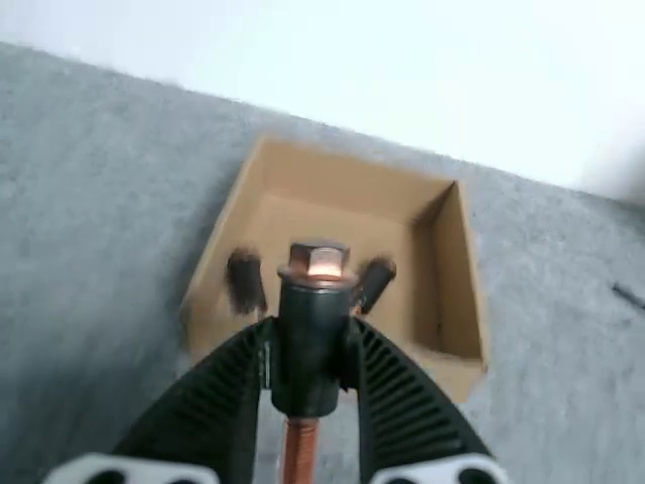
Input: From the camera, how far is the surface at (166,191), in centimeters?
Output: roughly 35.2 cm
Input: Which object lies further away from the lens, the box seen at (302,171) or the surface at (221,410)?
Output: the box seen at (302,171)
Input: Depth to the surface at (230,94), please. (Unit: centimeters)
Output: roughly 47.9 cm
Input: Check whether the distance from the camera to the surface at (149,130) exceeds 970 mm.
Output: no
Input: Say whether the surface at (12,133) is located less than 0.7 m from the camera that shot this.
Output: yes
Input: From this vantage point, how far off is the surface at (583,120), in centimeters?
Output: roughly 45.5 cm
